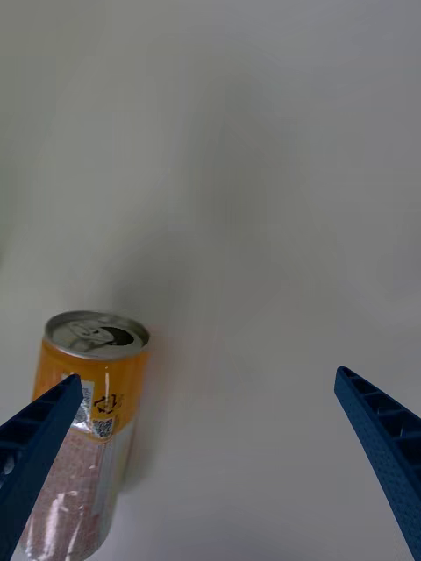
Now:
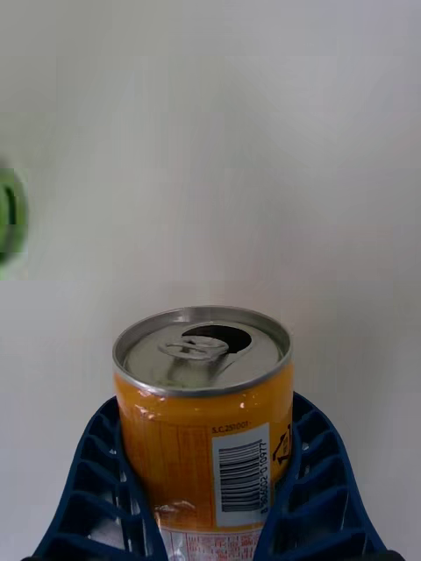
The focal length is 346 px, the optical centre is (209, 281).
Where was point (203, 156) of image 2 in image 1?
[129, 167]
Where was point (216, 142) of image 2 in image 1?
[138, 154]
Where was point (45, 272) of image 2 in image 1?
[14, 285]
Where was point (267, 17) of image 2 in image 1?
[164, 34]
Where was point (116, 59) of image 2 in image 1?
[39, 84]
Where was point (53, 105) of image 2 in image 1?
out of view
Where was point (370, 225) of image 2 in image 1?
[276, 213]
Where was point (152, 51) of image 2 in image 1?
[69, 74]
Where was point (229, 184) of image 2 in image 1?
[155, 190]
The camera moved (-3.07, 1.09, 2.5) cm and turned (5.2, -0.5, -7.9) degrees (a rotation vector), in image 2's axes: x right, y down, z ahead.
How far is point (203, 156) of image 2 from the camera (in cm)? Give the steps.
Same point in image 1: (129, 167)
Lens distortion: small
Without the rotation = (129, 167) rotated by (-5.2, 0.5, 7.9) degrees = (148, 192)
Disparity in x = 148 − 203 = -55 px
Pixels from centre = 148 − 209 = -61 px
Depth = (focal length × move right − pixels from centre × move ahead) ÷ disparity = (346 × (-3.07) − (-61) × 2.5) ÷ (-55) = (-1062.22 − (-152.5)) ÷ (-55) = -909.72 ÷ (-55) = 16.5 cm
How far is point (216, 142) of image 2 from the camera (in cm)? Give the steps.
Same point in image 1: (138, 154)
Lens distortion: small
Without the rotation = (138, 154) rotated by (-5.2, 0.5, 7.9) degrees = (159, 181)
Disparity in x = 159 − 216 = -57 px
Pixels from centre = 159 − 209 = -50 px
Depth = (focal length × move right − pixels from centre × move ahead) ÷ disparity = (346 × (-3.07) − (-50) × 2.5) ÷ (-57) = (-1062.22 − (-125)) ÷ (-57) = -937.22 ÷ (-57) = 16.4 cm
